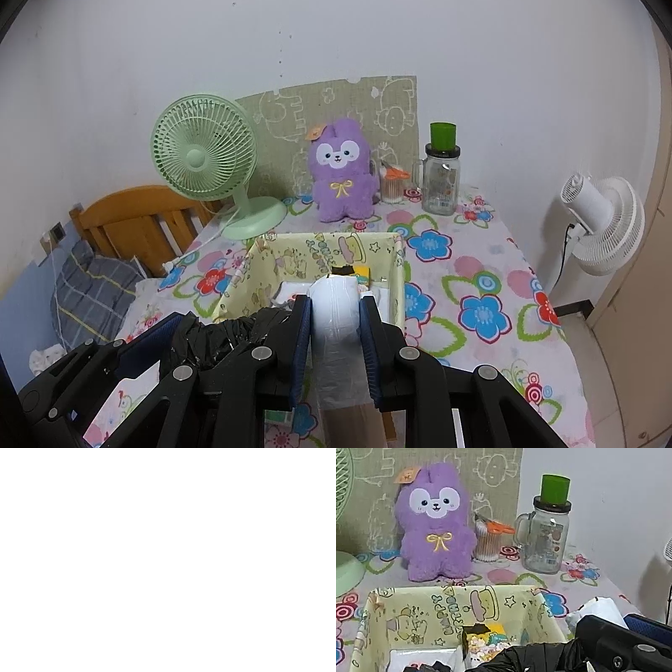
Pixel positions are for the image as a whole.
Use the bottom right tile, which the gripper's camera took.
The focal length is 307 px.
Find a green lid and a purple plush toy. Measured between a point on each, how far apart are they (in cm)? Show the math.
Green lid: pixel (556, 489), depth ~ 51.2 cm
Purple plush toy: pixel (435, 527), depth ~ 51.4 cm
Difference across the image ~ 22.4 cm
Depth difference = 51.4 - 51.2 = 0.2 cm
Total distance = sqrt(difference across the image**2 + depth difference**2) = sqrt(22.4**2 + 0.2**2) = 22.4 cm
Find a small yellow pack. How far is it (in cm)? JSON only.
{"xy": [484, 641], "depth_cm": 33.1}
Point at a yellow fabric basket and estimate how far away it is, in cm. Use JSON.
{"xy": [375, 637], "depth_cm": 30.4}
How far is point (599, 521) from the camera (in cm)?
71.8
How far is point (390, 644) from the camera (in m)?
0.363
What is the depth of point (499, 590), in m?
0.351
